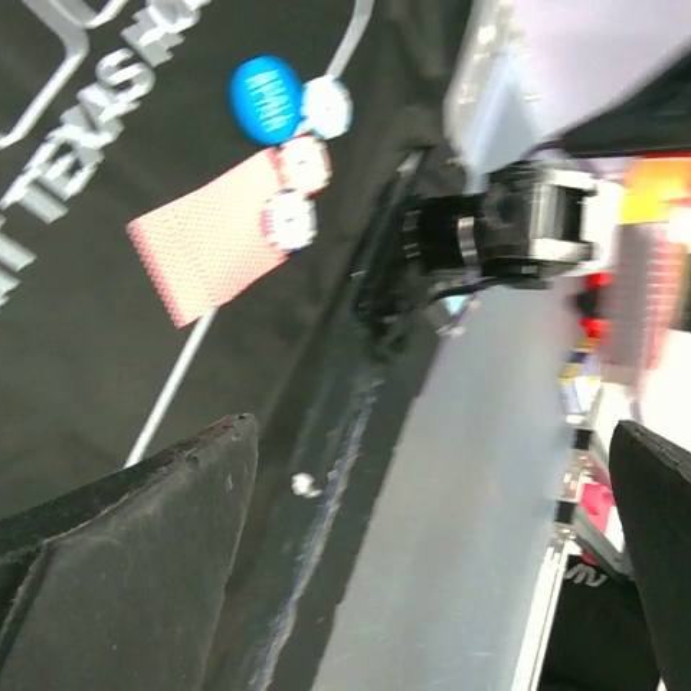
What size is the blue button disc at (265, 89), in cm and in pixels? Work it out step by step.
Real size ≈ 5.4 cm
Endpoints: (265, 56), (265, 144)
Apparent size = 144 − 56 = 88 px
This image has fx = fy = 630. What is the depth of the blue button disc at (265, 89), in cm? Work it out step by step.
Depth = focal length × real size ÷ apparent size = 630 × 5.4 ÷ 88 = 38.7 cm
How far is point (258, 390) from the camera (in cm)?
39.5
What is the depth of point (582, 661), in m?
1.035
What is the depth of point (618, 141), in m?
0.211
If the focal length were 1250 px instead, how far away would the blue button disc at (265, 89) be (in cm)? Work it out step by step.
Depth = focal length × real size ÷ apparent size = 1250 × 5.4 ÷ 88 = 76.7 cm
